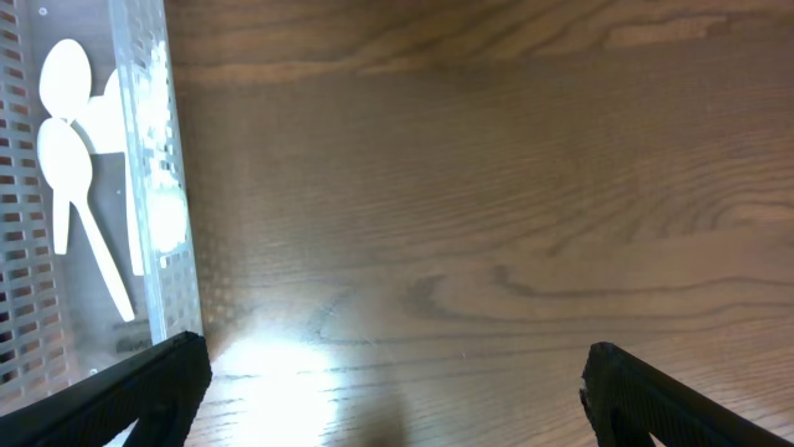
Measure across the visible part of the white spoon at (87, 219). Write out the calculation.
Physical span ≈ 17.0 cm
Opposite edges: (48, 119), (128, 321)
Span in the image = √((128 − 48)² + (321 − 119)²) = 217 px
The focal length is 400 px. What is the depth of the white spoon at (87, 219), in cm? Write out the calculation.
Distance from the camera = focal length × physical span / span in the image = 400 × 17.0 / 217 = 31.3 cm
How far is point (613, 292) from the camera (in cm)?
37.1
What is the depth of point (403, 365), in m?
0.356
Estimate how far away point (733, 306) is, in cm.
38.3
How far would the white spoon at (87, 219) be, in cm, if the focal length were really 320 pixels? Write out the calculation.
Distance from the camera = focal length × physical span / span in the image = 320 × 17.0 / 217 = 25.1 cm
